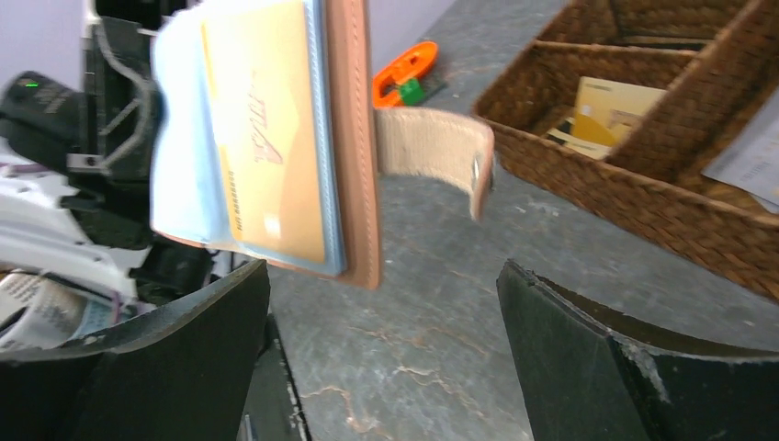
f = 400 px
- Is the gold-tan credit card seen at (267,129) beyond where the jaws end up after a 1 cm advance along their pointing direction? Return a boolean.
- true
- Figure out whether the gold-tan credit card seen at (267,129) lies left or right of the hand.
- The side of the gripper that the gold-tan credit card seen at (267,129) is on is the left.
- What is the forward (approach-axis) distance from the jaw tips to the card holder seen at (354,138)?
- Ignoring sideways offset, the card holder seen at (354,138) is ahead of the fingertips along the gripper's pointing direction by 17 mm.
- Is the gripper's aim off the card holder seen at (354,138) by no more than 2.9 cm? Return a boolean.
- false
